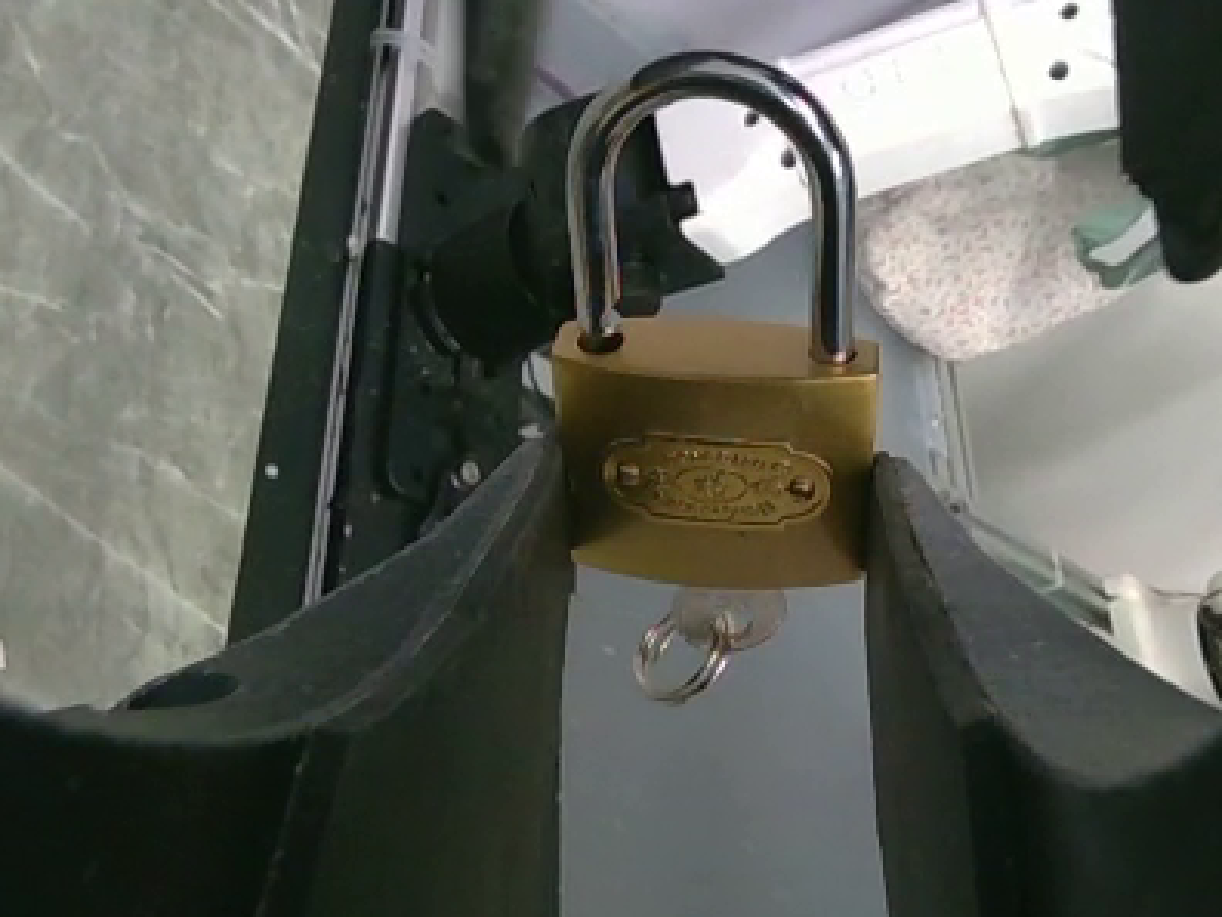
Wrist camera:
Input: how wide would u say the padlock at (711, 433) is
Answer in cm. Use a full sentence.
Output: The real width of the padlock at (711, 433) is roughly 3.1 cm.
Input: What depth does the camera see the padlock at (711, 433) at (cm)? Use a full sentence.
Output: The distance from the camera to the padlock at (711, 433) is 13.6 cm.
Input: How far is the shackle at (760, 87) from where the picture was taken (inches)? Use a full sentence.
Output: In this image, the depth of the shackle at (760, 87) is roughly 5.1 in.
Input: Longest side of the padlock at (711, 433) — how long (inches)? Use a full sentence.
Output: In real life, the padlock at (711, 433) is about 2.4 in long.
